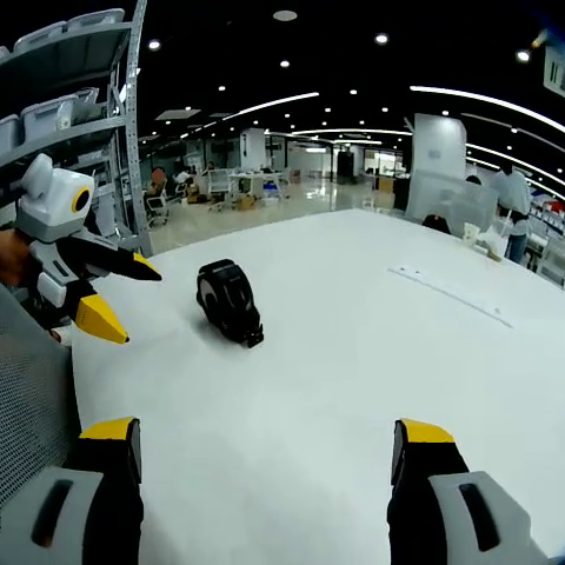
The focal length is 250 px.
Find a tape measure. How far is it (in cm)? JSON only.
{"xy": [227, 300], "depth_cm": 28.1}
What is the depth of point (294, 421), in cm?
20.4
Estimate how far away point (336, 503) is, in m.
0.14
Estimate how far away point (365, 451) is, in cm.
17.2
